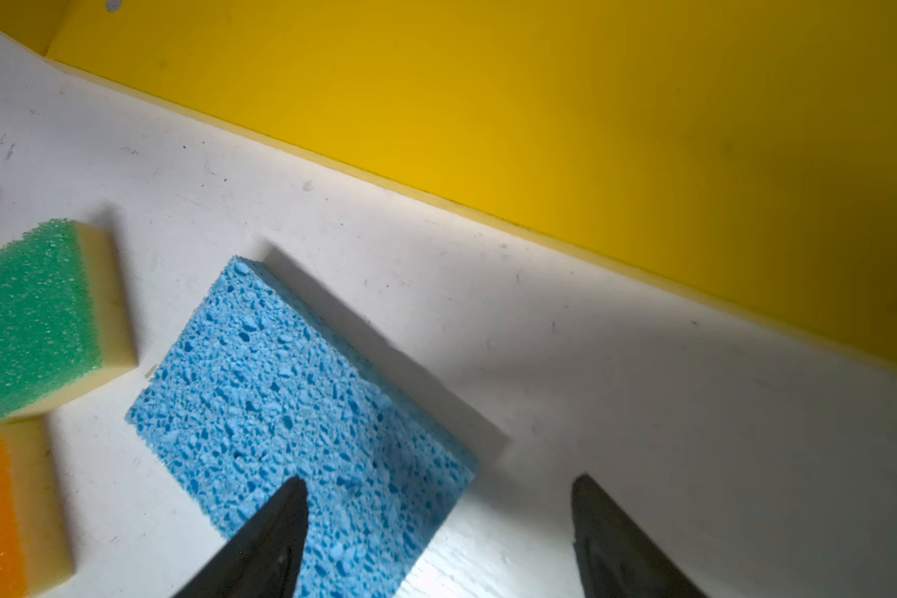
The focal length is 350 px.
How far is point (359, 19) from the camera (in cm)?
14.4
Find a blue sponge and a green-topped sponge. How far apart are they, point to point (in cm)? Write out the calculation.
Blue sponge: pixel (264, 404), depth ≈ 12.8 cm
Green-topped sponge: pixel (38, 324), depth ≈ 14.8 cm
Offset in the image plane ≈ 11.0 cm
Depth offset = 14.8 − 12.8 = 2.0 cm
Total distance = √(offset in the image plane² + depth offset²) = √(11.0² + 2.0²) = 11.2 cm
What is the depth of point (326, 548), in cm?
11.8
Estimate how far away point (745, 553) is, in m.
0.108
